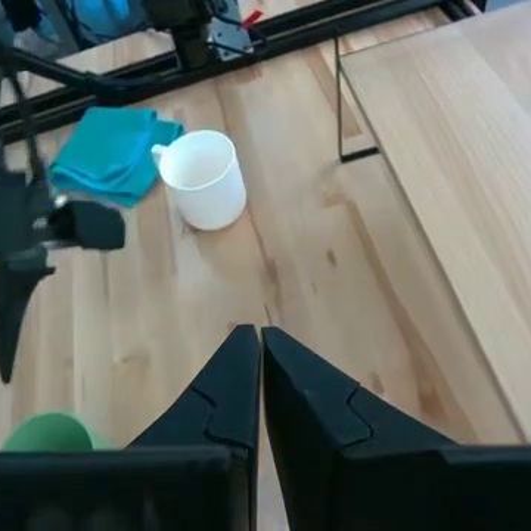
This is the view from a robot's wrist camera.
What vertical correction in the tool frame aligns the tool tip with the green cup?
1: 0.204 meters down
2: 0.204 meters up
1
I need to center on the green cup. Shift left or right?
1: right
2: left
2
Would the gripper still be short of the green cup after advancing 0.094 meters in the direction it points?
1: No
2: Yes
2
